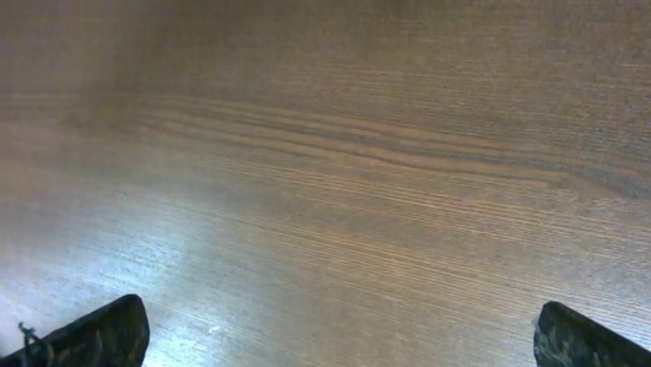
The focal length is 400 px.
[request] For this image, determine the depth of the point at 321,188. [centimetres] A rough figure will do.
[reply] 33
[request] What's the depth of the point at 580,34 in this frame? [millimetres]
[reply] 249
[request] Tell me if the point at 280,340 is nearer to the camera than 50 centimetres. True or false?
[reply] True.
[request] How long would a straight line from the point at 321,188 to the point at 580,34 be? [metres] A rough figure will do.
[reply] 0.21
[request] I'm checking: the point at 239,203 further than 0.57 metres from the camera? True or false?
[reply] False.
